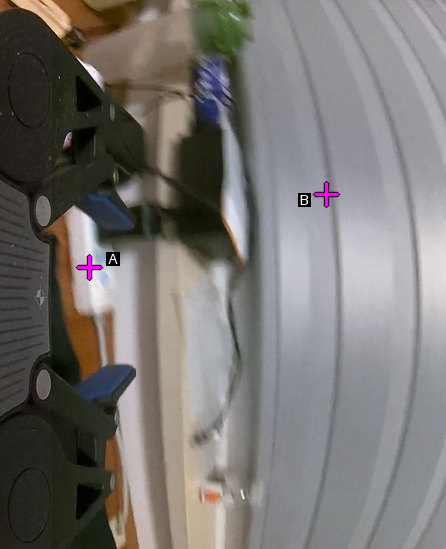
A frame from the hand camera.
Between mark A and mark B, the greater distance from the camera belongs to mark B.
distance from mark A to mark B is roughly 32 cm
